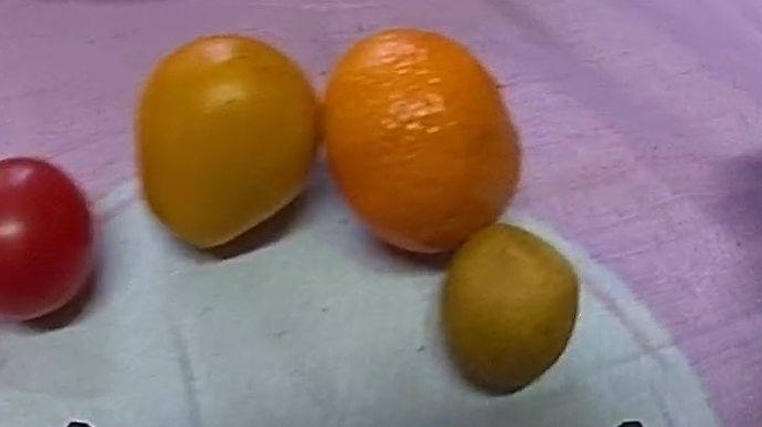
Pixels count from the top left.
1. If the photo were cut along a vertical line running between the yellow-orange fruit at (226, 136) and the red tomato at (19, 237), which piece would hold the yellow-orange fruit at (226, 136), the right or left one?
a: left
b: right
b: right
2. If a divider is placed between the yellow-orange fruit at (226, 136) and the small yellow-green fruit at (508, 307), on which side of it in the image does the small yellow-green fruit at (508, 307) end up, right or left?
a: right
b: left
a: right
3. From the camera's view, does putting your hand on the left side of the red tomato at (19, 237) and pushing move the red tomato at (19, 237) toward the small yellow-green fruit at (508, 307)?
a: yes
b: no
a: yes
